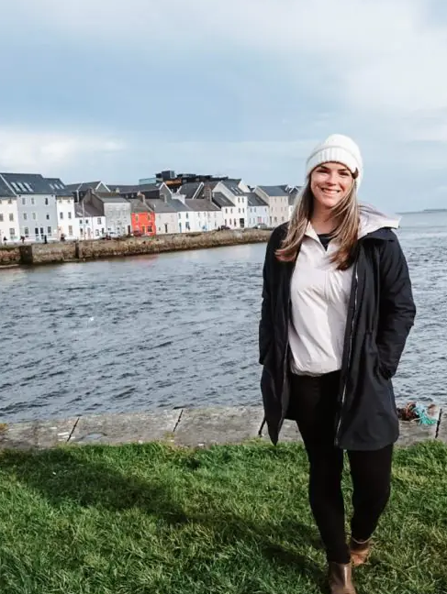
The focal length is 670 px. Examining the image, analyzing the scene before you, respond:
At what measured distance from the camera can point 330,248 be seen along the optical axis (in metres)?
3.08

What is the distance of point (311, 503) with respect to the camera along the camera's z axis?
128 inches

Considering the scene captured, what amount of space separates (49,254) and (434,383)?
54.8 m

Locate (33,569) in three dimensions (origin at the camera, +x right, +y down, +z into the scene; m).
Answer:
(-1.01, 1.45, 3.55)

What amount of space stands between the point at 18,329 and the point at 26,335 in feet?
5.75

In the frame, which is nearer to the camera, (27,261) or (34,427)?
(34,427)

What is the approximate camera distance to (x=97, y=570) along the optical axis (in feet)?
11.5

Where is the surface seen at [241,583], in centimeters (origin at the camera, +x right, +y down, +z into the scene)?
(9, 141, 329)

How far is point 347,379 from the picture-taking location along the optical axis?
303 cm

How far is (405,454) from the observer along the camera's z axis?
499 centimetres

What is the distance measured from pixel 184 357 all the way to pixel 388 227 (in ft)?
45.4

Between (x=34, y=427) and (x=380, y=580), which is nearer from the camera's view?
(x=380, y=580)

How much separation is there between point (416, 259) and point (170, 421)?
41.8m

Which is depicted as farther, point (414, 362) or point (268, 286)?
point (414, 362)

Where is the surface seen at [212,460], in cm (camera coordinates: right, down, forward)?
(-9, 127, 519)

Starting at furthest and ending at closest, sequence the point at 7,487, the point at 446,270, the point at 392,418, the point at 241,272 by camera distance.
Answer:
the point at 241,272
the point at 446,270
the point at 7,487
the point at 392,418

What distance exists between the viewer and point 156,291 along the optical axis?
35.1m

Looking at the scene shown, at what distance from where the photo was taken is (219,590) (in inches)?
127

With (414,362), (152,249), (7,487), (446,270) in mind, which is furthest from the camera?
(152,249)

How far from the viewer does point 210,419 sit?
645cm

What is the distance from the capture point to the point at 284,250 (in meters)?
3.07

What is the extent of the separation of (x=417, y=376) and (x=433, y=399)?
5.65ft

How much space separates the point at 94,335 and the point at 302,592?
1837 cm
